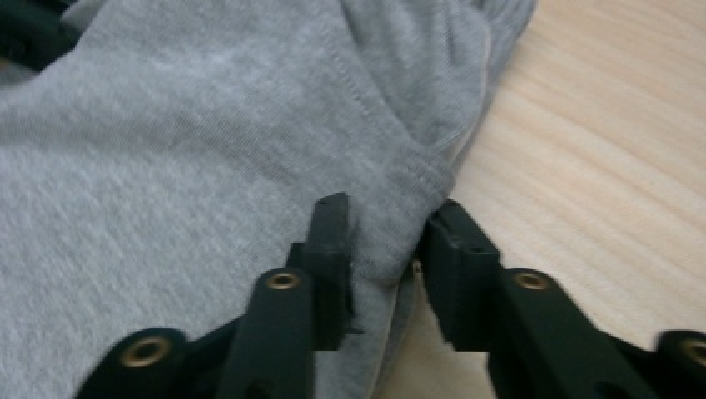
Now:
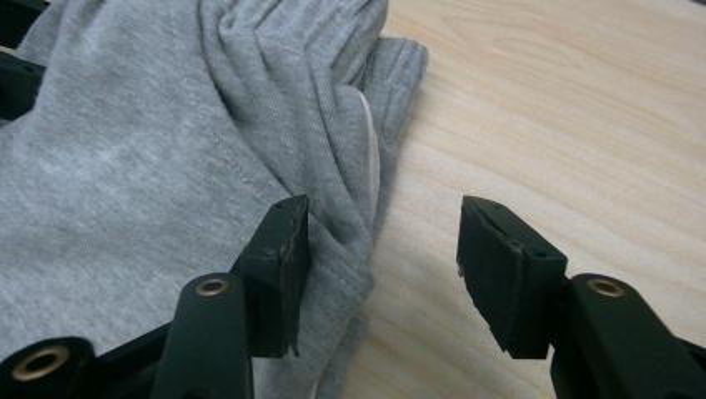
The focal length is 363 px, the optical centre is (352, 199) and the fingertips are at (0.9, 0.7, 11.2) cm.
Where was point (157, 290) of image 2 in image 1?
[258, 193]
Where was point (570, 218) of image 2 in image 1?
[659, 180]
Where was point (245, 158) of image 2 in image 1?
[358, 74]
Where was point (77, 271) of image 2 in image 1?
[184, 165]
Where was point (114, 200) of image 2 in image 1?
[230, 97]
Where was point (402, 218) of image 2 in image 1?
[487, 158]
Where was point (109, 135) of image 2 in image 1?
[222, 38]
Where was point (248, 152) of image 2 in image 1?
[362, 68]
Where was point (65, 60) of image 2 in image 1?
out of view
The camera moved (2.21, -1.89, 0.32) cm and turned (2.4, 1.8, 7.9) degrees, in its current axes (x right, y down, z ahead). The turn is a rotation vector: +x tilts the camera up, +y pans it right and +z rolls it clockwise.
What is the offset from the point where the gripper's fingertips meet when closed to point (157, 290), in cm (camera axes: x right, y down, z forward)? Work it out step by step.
Same point in image 1: (258, 193)
Lens distortion: small
Corrected for the turn = (258, 193) rotated by (-2.4, -1.8, -7.9) degrees = (247, 222)
Shift in x = 247 - 157 = 90 px
Pixels from centre = 247 - 352 = -105 px
Depth = (focal length · move right - pixels from centre · move ahead) / shift = (363 · 2.21 - (-105) · 0.32) / 90 = (802.23 - (-33.6)) / 90 = 835.83 / 90 = 9.3 cm
Right of the camera = (x - centre x) · depth / focal length = (157 - 352) · 9.3 / 363 = -5.0 cm
Down from the camera = (y - centre y) · depth / focal length = (290 - 199) · 9.3 / 363 = 2.3 cm
From the fingertips = (right, down, depth) - fingertips = (-5.0, 2.3, 9.3) - (0.9, 0.7, 11.2) = (-5.9, 1.6, -1.9) cm
If I closed now, would that point be between the fingertips? no
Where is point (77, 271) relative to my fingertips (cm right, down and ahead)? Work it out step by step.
Same point in image 1: (184, 165)
Lens distortion: small
Corrected for the turn = (184, 165) rotated by (-2.4, -1.8, -7.9) degrees = (168, 204)
Shift in x = 168 - 77 = 91 px
Pixels from centre = 168 - 352 = -184 px
Depth = (focal length · move right - pixels from centre · move ahead) / shift = (363 · 2.21 - (-184) · 0.32) / 91 = (802.23 - (-58.88)) / 91 = 861.11 / 91 = 9.5 cm
Right of the camera = (x - centre x) · depth / focal length = (77 - 352) · 9.5 / 363 = -7.2 cm
Down from the camera = (y - centre y) · depth / focal length = (271 - 199) · 9.5 / 363 = 1.9 cm
From the fingertips = (right, down, depth) - fingertips = (-7.2, 1.9, 9.5) - (0.9, 0.7, 11.2) = (-8.1, 1.2, -1.7) cm
If I closed now, would that point be between the fingertips? no
